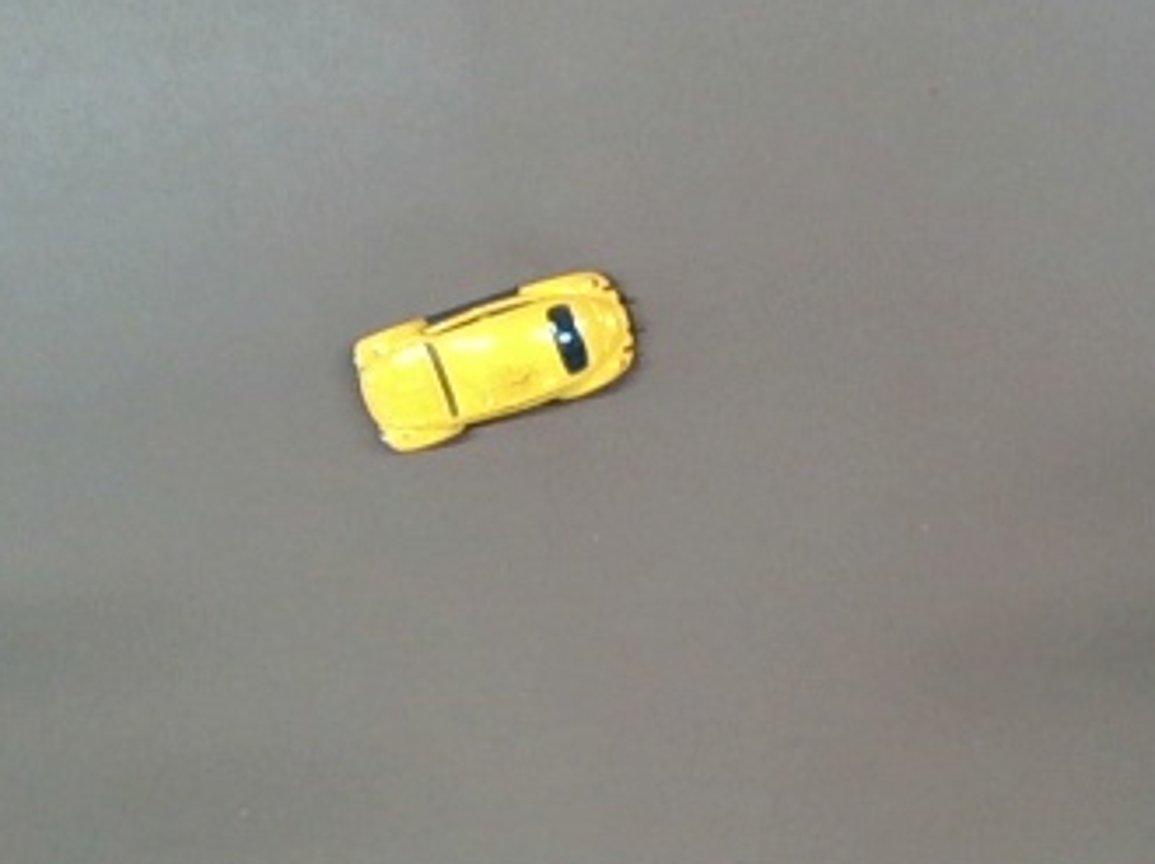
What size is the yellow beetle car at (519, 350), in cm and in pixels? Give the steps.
True span ≈ 10.5 cm
Edge pixels: (365, 402), (627, 315)
Span in the image = √((627 - 365)² + (402 - 315)²) = 276 px
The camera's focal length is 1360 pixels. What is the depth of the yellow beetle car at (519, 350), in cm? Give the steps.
Depth = focal length · true span / span in the image = 1360 · 10.5 / 276 = 51.7 cm
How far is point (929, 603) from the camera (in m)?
0.55
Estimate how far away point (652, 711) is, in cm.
56.6
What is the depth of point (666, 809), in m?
0.58
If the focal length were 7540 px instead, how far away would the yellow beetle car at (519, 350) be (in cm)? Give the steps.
Depth = focal length · true span / span in the image = 7540 · 10.5 / 276 = 286.8 cm
